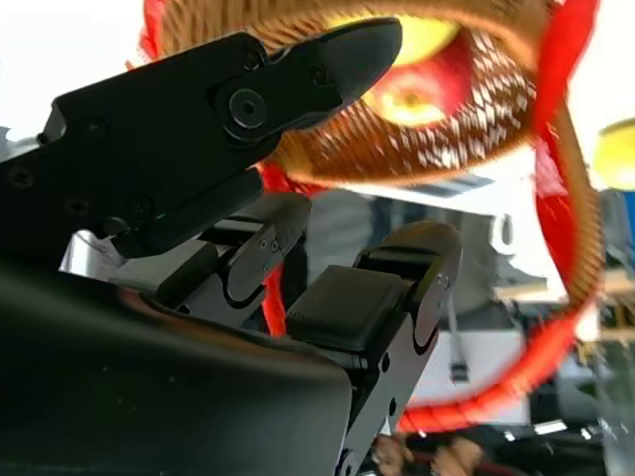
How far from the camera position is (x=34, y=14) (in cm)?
31.8

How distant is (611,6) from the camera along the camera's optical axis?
0.320 metres

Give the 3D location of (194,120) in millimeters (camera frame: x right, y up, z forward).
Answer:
(-19, 18, 83)

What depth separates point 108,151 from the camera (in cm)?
7.6

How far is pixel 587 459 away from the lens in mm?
4088

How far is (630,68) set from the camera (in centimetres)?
40.6

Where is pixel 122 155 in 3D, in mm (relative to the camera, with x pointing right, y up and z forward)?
(-28, 12, 77)

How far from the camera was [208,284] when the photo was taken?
0.118 metres

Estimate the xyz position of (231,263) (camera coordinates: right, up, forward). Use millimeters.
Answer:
(-20, -6, 124)

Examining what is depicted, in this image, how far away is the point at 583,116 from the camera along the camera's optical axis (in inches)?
19.72

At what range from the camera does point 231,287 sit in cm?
12.5

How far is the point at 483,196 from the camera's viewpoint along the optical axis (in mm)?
753
